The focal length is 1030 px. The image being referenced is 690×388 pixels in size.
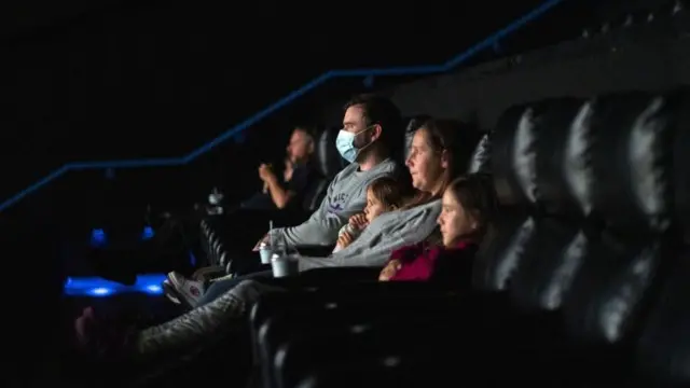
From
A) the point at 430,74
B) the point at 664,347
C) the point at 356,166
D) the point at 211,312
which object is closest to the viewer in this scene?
the point at 664,347

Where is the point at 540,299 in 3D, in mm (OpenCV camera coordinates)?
(455, 244, 2395)

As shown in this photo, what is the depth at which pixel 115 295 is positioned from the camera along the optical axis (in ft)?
18.0

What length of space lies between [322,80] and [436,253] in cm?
493

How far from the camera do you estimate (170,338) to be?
2.83 m

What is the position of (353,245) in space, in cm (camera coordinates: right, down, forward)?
(3, 17, 336)

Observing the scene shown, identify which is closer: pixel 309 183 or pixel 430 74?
pixel 309 183

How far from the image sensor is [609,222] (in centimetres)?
215

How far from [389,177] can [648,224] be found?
169 cm

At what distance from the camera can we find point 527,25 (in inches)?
307

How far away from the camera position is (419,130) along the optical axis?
311 centimetres

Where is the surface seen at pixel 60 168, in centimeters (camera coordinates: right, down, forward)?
(-215, -19, 779)

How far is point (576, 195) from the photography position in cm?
225

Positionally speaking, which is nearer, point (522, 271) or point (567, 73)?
point (522, 271)

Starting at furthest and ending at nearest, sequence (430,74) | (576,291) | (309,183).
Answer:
(430,74), (309,183), (576,291)

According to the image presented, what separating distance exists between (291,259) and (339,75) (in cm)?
453

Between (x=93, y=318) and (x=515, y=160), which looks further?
(x=93, y=318)

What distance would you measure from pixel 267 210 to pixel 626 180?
3205 mm

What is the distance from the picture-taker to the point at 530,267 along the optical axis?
2496 millimetres

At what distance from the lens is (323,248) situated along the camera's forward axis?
389cm

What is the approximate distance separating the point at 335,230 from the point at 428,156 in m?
1.05

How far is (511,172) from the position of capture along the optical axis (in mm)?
2521

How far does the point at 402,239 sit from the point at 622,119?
1.21 metres
